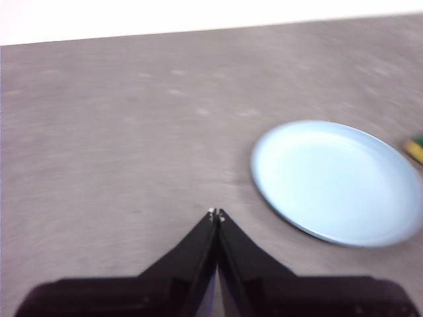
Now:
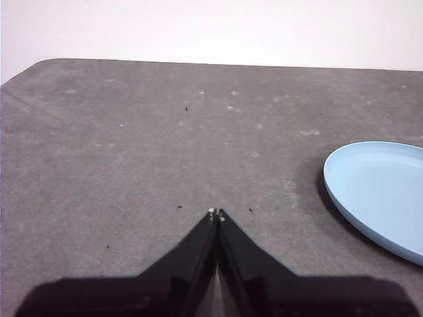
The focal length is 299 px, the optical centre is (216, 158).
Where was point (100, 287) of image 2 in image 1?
on the gripper
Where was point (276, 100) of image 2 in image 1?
[218, 75]
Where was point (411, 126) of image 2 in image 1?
[338, 91]
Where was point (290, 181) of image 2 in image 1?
[230, 171]
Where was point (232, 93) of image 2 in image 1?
[175, 72]
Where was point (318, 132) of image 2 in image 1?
[255, 111]
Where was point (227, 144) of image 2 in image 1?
[173, 137]
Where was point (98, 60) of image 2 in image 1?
[32, 44]
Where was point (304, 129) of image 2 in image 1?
[243, 109]
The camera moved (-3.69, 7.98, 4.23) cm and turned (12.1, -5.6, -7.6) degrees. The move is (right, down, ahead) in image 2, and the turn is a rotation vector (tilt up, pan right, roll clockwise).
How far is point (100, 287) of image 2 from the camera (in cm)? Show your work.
In image 1: it moves with the camera, so can't triangulate
Depth by eye ≈ 5.5 cm
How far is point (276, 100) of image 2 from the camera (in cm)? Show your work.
In image 1: (218, 75)
Lens distortion: small
Without the rotation = (218, 75) rotated by (-12.1, 5.6, 7.6) degrees = (253, 143)
Disparity in y = 143 - 100 = 43 px
Pixels from centre = 143 - 158 = -15 px
Depth = (focal length * move down - pixels from centre * move ahead) / disparity = (299 * 7.98 - (-15) * 4.23) / 43 = (2386.02 - (-63.45)) / 43 = 2449.47 / 43 = 57.0 cm
